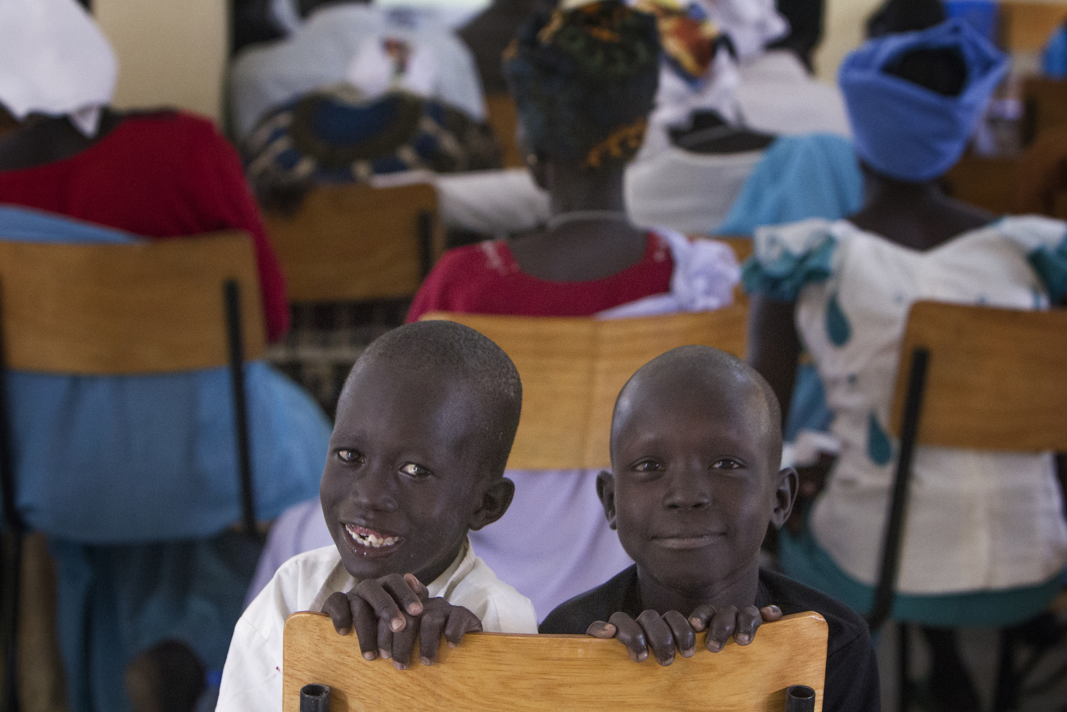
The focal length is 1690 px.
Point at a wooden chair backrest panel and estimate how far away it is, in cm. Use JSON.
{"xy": [589, 371], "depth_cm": 209.4}
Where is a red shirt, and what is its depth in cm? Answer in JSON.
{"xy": [527, 293], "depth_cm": 230.0}
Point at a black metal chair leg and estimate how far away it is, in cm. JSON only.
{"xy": [899, 493], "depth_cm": 238.7}
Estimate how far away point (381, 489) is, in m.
1.684
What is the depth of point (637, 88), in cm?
240.1
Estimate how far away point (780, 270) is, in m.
2.451
